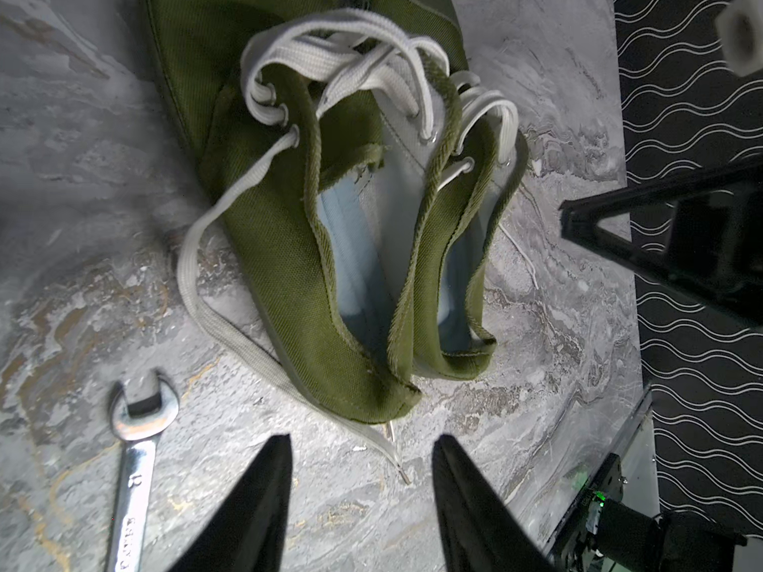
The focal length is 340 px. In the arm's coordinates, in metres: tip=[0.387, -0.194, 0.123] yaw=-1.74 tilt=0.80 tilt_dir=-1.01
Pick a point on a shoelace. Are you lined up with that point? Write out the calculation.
Shoelace: at (390, 71)
Spot straight below the gripper: (240, 372)
Gap right in the image ~ 0.029 m
Gap up in the image ~ 0.123 m
Image right, in the arm's axes = (cos(yaw), sin(yaw)) = (cos(-1.74), sin(-1.74)) = (-0.168, -0.986)
Image up, in the arm's axes = (-sin(yaw), cos(yaw)) = (0.986, -0.168)
Move = gap right * image right + gap up * image up = 0.029 * (-0.168, -0.986) + 0.123 * (0.986, -0.168) = (0.116, -0.049) m
New position = tip + move = (0.387, -0.194) + (0.116, -0.049) = (0.503, -0.243) m
Distance to move = sqrt(0.116**2 + (-0.049)**2) = 0.126 m
Lined up (within 0.02 m)? 0.126 >= 0.02, so no
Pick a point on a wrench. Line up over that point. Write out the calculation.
Wrench: at (138, 431)
Spot straight below the gripper: (240, 372)
Gap right in the image ~ -0.046 m
Gap up in the image ~ -0.016 m
Image right, in the arm's axes = (cos(yaw), sin(yaw)) = (cos(-1.74), sin(-1.74)) = (-0.168, -0.986)
Image up, in the arm's axes = (-sin(yaw), cos(yaw)) = (0.986, -0.168)
Move = gap right * image right + gap up * image up = -0.046 * (-0.168, -0.986) + (-0.016) * (0.986, -0.168) = (-0.008, 0.048) m
New position = tip + move = (0.387, -0.194) + (-0.008, 0.048) = (0.379, -0.146) m
Distance to move = sqrt((-0.008)**2 + 0.048**2) = 0.049 m
Lined up before moving (within 0.02 m)? 0.049 >= 0.02, so no
